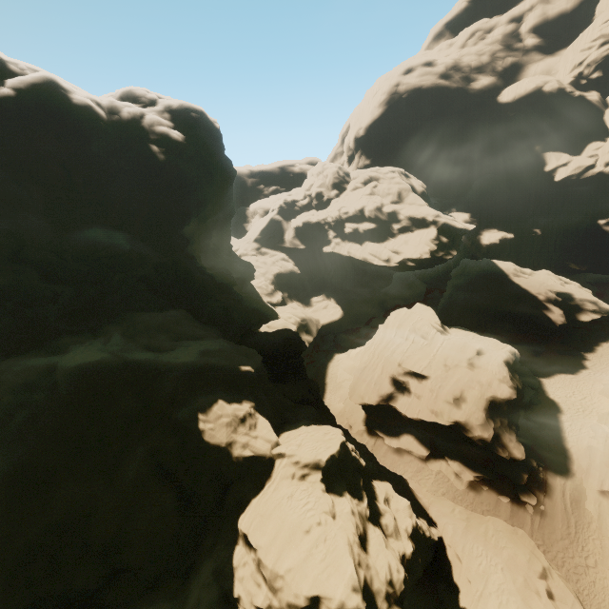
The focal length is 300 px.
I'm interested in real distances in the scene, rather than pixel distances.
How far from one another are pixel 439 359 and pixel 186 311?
25.1 meters

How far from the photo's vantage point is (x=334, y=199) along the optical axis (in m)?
57.9

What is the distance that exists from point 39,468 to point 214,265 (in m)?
22.0

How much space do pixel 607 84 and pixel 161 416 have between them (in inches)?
3899

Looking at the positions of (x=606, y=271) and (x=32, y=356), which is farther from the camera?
(x=606, y=271)

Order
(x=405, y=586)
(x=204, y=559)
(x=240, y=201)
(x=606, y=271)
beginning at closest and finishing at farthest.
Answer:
1. (x=405, y=586)
2. (x=204, y=559)
3. (x=606, y=271)
4. (x=240, y=201)

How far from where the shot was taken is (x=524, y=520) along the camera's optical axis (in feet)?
73.5

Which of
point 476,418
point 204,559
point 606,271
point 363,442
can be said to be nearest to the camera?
point 204,559

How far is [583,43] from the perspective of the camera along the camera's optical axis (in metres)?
65.6

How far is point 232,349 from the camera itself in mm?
21109

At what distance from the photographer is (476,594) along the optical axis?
1504 cm

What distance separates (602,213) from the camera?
2360 inches

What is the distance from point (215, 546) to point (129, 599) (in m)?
3.87

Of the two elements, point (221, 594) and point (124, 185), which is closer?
point (221, 594)

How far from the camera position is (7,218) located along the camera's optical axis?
19.3 meters

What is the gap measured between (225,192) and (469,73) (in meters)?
85.0

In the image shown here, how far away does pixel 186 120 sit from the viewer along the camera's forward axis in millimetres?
32094

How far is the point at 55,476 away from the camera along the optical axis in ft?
47.0

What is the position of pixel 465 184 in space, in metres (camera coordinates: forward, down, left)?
(79.44, -31.40, -42.08)

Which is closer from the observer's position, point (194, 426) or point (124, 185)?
point (194, 426)

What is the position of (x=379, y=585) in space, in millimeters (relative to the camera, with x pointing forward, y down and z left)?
(12188, 11254, -2990)

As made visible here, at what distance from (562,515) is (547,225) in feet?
198

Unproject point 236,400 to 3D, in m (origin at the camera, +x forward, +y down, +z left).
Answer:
(18.23, 5.73, 4.07)
